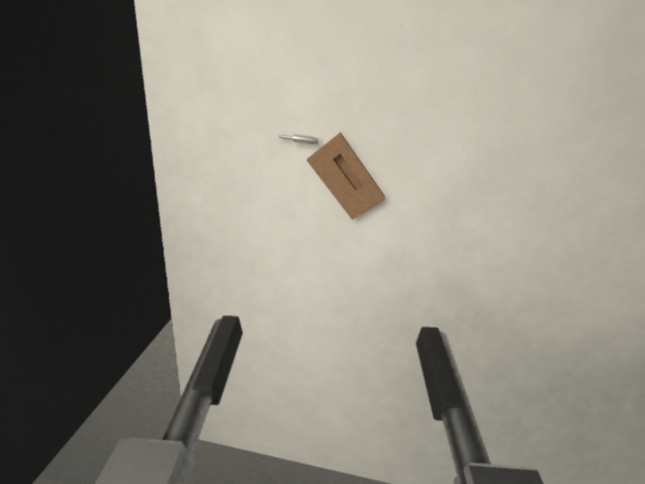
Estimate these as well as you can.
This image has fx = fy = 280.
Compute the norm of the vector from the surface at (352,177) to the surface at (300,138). about 0.078 m
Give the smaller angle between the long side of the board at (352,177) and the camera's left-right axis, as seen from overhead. about 52°
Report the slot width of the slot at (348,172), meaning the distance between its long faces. about 0.011 m
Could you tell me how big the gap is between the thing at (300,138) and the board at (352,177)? about 0.006 m
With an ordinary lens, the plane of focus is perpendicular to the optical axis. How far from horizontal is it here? about 29°
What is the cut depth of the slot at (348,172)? about 0.009 m
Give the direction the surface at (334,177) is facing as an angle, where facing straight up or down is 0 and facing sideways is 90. about 0°
